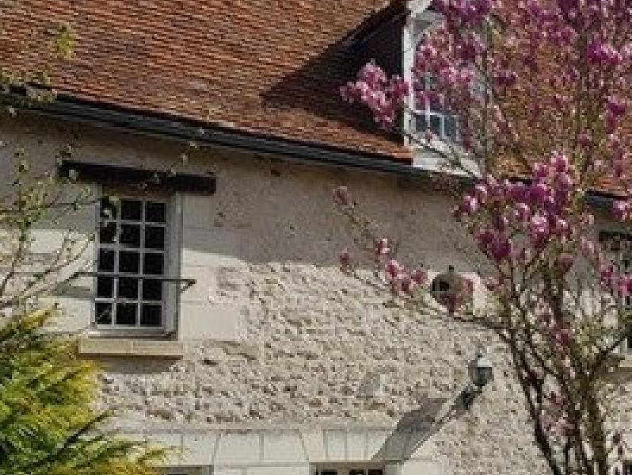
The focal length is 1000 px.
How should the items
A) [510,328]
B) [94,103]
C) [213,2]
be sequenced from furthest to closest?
1. [213,2]
2. [94,103]
3. [510,328]

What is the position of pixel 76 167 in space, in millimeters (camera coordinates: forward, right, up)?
(8640, -1953, 583)

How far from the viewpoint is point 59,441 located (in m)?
5.49

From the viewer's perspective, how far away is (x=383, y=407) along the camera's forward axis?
31.1 feet

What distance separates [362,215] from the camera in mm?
9692

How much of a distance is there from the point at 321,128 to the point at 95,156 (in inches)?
83.0

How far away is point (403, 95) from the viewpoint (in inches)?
262

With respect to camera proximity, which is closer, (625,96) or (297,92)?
(625,96)

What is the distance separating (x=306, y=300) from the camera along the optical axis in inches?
368

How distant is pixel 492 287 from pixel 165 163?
392cm

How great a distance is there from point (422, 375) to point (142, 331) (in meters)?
2.71

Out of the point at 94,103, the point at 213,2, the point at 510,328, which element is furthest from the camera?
the point at 213,2

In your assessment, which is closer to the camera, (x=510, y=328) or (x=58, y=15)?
(x=510, y=328)

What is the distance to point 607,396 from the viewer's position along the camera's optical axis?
7.43 metres

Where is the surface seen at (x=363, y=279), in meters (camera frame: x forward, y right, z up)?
(9.44, 0.47, -0.40)

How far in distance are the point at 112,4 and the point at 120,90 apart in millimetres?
1509

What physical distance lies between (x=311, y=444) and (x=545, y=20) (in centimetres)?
467

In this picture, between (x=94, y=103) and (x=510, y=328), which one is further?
(x=94, y=103)

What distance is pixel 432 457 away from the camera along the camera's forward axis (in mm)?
9562

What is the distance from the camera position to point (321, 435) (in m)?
9.16

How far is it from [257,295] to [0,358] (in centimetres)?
366

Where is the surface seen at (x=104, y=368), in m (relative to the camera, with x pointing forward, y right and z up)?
(8.50, -1.69, -1.06)

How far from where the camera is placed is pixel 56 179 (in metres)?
8.14
